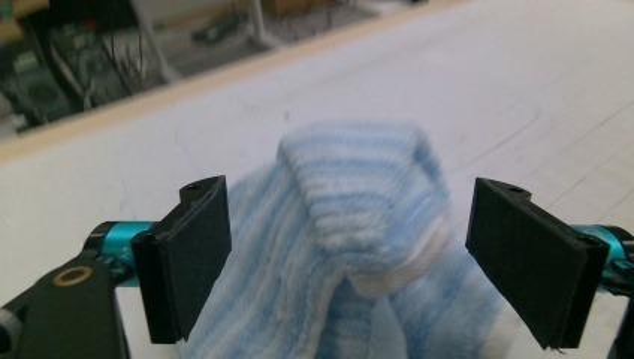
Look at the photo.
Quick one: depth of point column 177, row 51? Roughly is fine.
Point column 177, row 51 is at a depth of 197 centimeters.
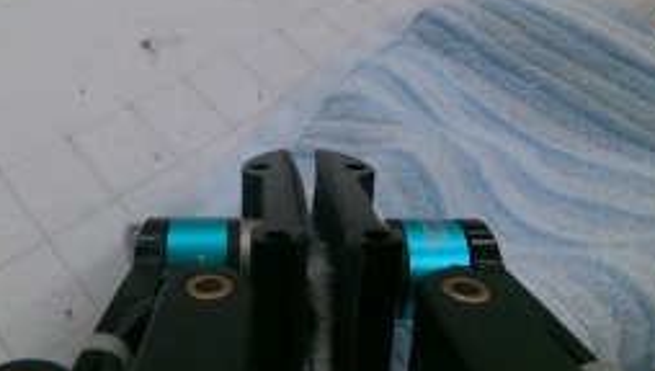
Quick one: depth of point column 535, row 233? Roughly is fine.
Point column 535, row 233 is at a depth of 14 centimeters.
